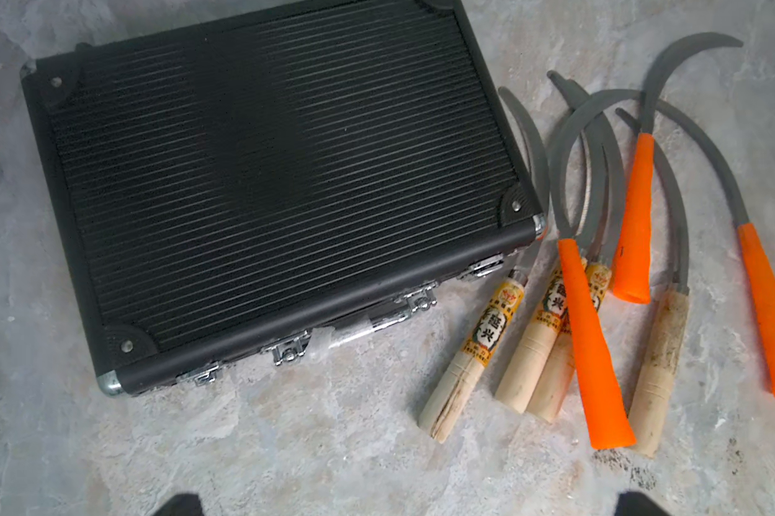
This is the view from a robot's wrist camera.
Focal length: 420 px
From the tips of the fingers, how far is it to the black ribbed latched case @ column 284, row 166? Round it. 22 cm
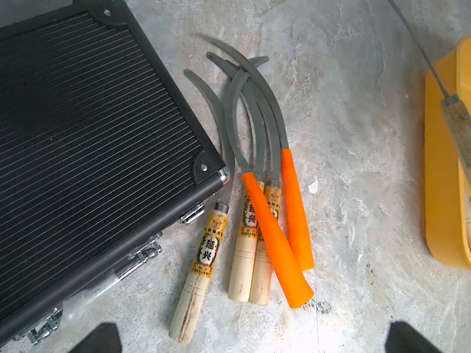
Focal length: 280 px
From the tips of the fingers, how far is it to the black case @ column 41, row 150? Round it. 22 cm
